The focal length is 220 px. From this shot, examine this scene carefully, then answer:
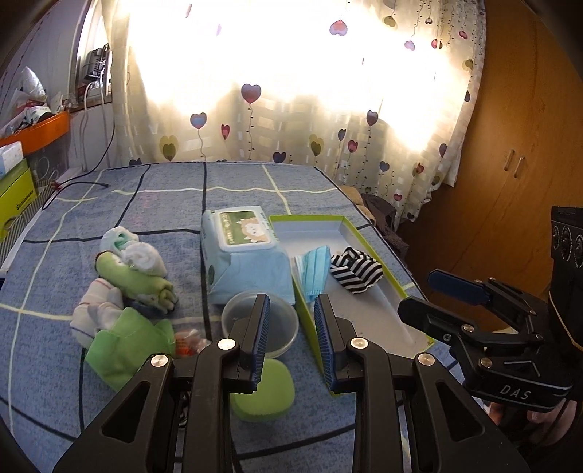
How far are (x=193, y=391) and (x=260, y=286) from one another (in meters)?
0.186

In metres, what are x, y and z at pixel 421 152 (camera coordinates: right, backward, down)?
(0.565, -0.781, -0.391)

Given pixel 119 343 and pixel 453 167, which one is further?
pixel 453 167

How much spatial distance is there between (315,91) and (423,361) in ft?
2.443

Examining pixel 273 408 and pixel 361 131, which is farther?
pixel 361 131

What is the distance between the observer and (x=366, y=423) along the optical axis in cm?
4.3

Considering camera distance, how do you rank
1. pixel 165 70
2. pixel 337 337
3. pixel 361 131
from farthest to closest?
pixel 361 131 → pixel 165 70 → pixel 337 337

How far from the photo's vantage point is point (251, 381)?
66mm

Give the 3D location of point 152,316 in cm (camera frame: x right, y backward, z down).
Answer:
(-16.2, -21.8, 8.5)

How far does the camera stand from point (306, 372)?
0.701 feet

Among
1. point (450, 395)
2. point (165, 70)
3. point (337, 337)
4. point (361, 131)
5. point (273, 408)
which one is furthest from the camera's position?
point (361, 131)

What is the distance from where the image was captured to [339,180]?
854 mm

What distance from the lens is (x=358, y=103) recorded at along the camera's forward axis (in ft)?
2.181

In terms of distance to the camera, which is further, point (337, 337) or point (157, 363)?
point (337, 337)

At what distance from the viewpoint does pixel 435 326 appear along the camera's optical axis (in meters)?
0.099

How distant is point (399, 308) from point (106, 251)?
1.021 feet

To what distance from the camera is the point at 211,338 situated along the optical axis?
0.220 m

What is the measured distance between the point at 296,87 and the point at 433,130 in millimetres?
593

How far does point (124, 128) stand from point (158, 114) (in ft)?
0.337

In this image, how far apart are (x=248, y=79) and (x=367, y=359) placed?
0.716m

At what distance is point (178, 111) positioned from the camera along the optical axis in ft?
1.538

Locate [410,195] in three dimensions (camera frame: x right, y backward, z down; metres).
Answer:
(0.559, -0.915, -0.228)

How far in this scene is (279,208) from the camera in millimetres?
447
